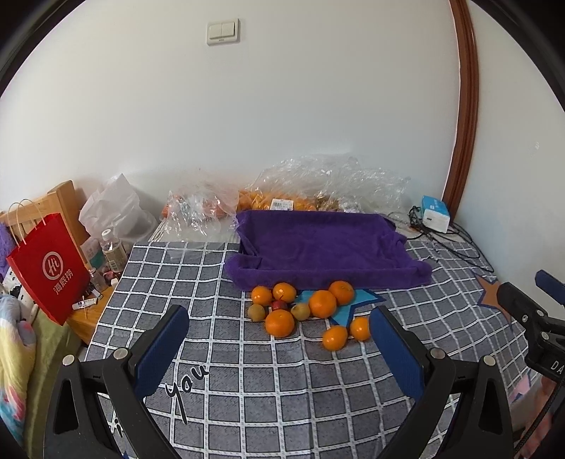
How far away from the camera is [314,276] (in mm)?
335

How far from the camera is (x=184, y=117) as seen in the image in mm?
494

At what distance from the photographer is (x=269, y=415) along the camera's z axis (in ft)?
0.62

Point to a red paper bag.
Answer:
(49, 268)

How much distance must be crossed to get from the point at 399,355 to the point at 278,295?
25.4cm

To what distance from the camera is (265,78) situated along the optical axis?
44.9 centimetres

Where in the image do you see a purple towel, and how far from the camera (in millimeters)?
[318,246], 440 millimeters

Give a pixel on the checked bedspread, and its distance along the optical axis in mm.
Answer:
[247, 395], 206 mm

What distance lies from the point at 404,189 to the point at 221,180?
1.800 ft

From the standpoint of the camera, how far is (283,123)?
52.5 cm

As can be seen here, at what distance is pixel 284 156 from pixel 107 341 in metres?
0.60

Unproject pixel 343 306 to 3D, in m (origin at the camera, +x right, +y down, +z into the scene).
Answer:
(0.102, 0.098, 0.324)

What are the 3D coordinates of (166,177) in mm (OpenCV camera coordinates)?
(-356, -211, 594)

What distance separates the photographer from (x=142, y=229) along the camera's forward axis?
565 millimetres

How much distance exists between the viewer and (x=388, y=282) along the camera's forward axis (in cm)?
34.6

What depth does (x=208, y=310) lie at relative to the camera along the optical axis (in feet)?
1.00

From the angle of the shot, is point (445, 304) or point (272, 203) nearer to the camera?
point (445, 304)

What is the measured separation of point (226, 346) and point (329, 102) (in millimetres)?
609

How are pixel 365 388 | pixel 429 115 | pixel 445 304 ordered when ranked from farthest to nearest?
1. pixel 429 115
2. pixel 445 304
3. pixel 365 388

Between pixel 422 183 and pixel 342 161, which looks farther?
pixel 422 183
